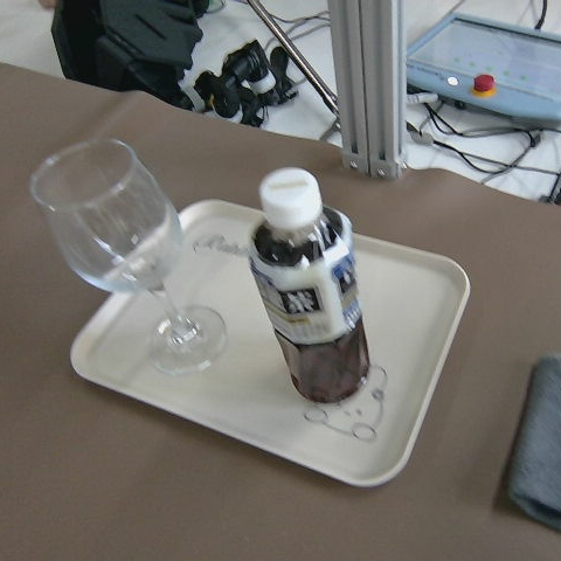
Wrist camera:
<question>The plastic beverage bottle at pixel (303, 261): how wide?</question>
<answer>It measures about 0.060 meters.</answer>
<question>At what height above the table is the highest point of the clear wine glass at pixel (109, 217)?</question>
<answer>It reaches 0.193 meters.</answer>
